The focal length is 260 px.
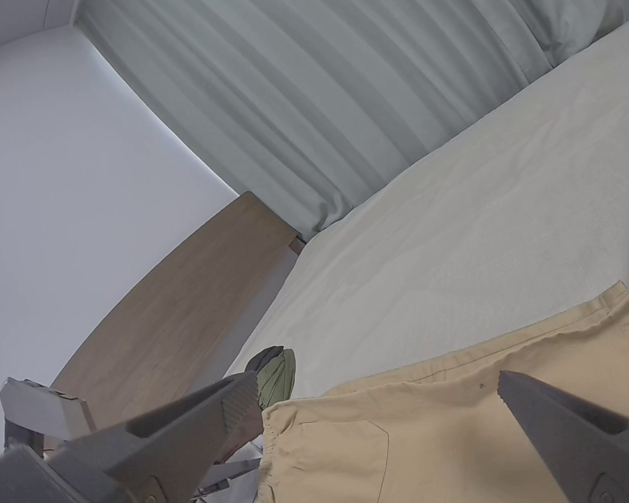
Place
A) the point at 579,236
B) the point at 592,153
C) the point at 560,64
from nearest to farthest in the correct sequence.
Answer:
1. the point at 579,236
2. the point at 592,153
3. the point at 560,64

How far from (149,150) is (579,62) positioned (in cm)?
196.0

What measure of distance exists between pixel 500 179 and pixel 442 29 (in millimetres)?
749

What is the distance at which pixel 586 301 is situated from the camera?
5.90 inches

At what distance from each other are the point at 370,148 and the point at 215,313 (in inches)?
38.86

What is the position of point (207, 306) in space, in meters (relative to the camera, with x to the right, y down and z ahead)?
(-0.460, 0.229, 1.094)

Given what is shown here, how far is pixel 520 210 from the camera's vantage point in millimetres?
308

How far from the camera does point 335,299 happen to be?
2.115ft

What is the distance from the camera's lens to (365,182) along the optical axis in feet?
4.08

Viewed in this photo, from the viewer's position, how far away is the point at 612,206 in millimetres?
167

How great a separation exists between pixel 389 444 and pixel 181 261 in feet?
3.66

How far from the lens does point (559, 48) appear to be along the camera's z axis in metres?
0.50

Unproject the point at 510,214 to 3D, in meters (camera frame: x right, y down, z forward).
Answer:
(0.300, -0.058, 0.325)

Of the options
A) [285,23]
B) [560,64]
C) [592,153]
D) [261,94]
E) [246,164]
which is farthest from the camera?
[246,164]

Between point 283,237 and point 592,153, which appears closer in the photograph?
point 592,153

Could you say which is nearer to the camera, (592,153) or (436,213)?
(592,153)

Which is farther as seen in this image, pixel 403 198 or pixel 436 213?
pixel 403 198

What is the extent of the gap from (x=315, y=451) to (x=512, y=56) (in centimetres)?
124.6

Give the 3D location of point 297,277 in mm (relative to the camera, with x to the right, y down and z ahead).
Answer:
(-74, 111, 1138)

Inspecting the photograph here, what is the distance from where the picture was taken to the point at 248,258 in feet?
4.31

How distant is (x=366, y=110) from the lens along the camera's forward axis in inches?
40.28

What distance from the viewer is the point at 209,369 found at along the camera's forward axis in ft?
3.18

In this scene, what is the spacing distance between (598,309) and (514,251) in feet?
0.50
